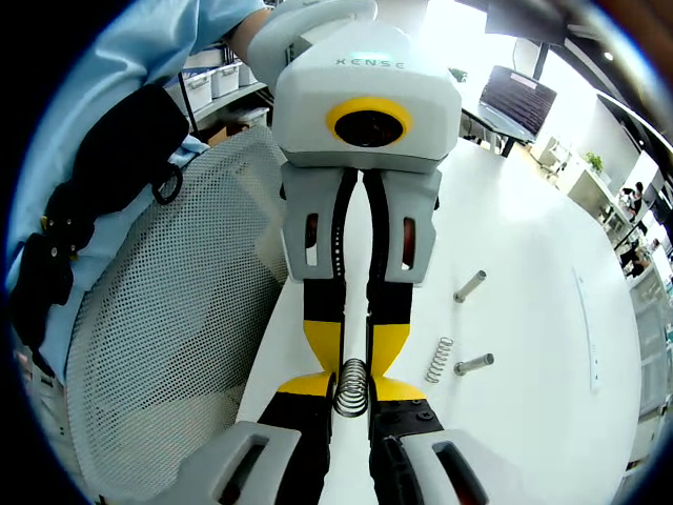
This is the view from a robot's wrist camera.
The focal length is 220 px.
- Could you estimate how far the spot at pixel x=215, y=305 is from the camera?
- about 210 millimeters
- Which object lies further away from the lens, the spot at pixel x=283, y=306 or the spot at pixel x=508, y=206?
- the spot at pixel x=508, y=206
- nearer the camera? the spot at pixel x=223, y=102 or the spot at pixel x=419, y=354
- the spot at pixel x=419, y=354
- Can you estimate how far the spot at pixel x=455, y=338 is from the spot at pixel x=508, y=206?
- about 360 millimeters
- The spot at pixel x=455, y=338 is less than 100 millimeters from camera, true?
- no
